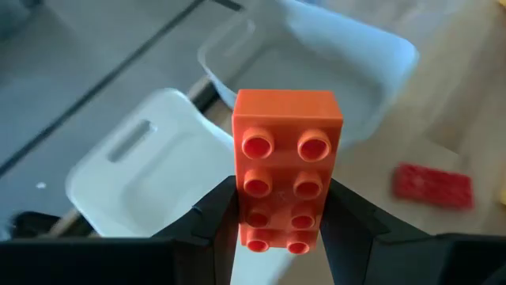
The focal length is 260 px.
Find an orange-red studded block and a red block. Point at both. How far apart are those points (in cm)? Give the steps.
Orange-red studded block: at (287, 121), depth ≈ 7.3 cm
Red block: at (441, 188), depth ≈ 24.2 cm
Gap in the image plane ≈ 17.6 cm
Depth gap = 24.2 - 7.3 = 16.9 cm
Total distance = sqrt(gap in the image plane^2 + depth gap^2) = sqrt(17.6^2 + 16.9^2) = 24.4 cm
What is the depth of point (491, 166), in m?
0.262
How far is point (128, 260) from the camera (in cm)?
3.5
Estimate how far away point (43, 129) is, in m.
1.511
